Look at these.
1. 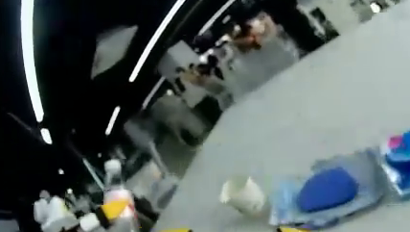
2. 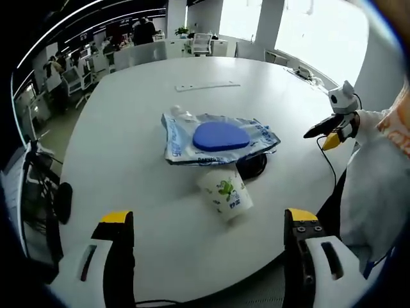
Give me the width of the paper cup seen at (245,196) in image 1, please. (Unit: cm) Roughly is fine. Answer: 6 centimeters
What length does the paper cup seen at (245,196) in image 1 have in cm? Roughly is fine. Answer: 9 centimeters
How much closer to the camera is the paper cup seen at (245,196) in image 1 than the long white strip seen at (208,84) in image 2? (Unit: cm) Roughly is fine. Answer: 17 centimeters
